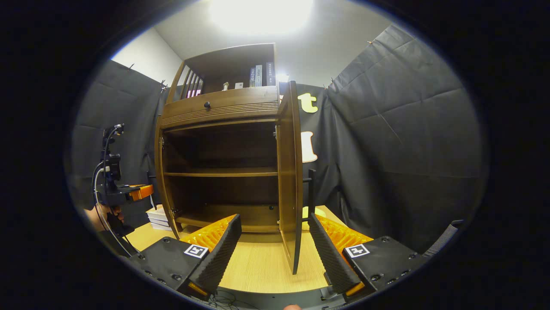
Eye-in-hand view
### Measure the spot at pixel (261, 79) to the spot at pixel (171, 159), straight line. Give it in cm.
The 3D distance between the spot at pixel (261, 79) and the spot at pixel (171, 159) comes to 67.0 cm.

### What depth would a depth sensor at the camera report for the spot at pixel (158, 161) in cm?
The depth of the spot at pixel (158, 161) is 45.9 cm.

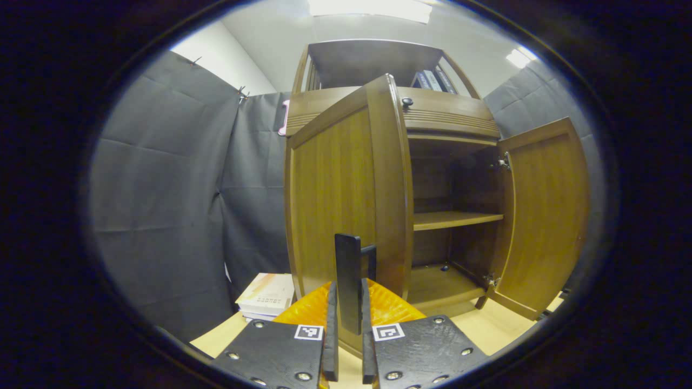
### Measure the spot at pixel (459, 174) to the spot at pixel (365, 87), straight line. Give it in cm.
The 3D distance between the spot at pixel (459, 174) and the spot at pixel (365, 87) comes to 61.6 cm.

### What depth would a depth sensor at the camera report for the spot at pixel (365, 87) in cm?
The depth of the spot at pixel (365, 87) is 20.9 cm.

